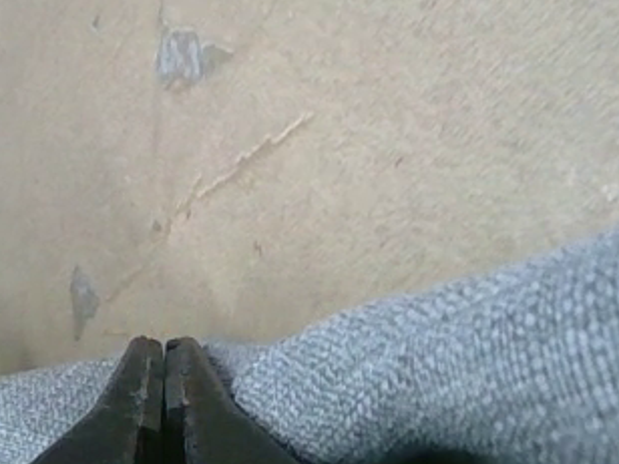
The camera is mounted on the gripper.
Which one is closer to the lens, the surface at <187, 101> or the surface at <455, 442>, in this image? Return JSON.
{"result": "surface at <455, 442>"}

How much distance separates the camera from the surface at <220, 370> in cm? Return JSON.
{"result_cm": 13.1}

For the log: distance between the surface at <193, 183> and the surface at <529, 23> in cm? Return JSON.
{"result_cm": 7.8}

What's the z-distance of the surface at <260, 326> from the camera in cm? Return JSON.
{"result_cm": 15.0}

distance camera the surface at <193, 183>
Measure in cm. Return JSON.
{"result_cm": 16.8}

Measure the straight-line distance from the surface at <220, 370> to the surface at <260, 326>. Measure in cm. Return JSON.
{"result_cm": 2.1}

